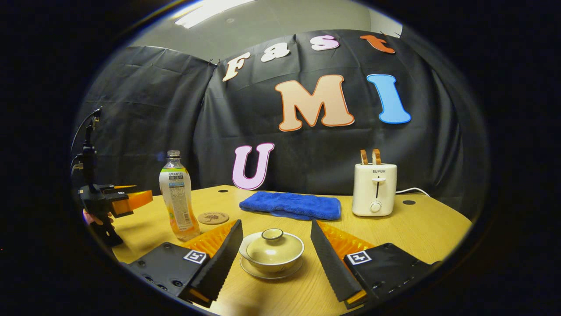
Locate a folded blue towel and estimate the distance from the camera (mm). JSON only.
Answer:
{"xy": [291, 205], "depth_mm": 404}

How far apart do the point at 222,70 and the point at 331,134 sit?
1140mm

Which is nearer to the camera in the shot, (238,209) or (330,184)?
(238,209)

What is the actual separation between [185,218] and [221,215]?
0.595 feet

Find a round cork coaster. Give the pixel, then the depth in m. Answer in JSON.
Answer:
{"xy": [213, 217], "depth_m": 0.357}

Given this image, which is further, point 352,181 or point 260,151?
point 260,151

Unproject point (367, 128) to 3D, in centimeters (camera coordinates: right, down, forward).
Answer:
(38.1, -16.4, 52.5)

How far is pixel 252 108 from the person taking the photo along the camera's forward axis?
31.87 inches

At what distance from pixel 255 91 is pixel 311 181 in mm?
695

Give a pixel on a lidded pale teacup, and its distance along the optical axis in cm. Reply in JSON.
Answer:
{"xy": [272, 250], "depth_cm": 14.3}

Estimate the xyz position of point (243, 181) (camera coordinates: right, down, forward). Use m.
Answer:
(-0.232, 0.136, 0.824)

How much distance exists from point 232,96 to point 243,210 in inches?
34.84

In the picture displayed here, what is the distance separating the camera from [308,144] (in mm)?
672

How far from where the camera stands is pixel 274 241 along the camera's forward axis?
0.500ft

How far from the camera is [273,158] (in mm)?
785

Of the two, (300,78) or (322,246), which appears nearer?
(322,246)

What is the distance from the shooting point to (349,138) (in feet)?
1.874

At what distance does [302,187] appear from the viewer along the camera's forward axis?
720 mm

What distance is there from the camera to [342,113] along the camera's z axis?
0.562 meters

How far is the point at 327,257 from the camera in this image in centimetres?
8.0

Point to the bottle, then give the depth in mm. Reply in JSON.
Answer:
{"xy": [178, 197], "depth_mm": 204}

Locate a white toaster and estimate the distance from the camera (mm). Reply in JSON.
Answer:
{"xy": [374, 188], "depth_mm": 316}

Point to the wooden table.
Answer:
(416, 228)
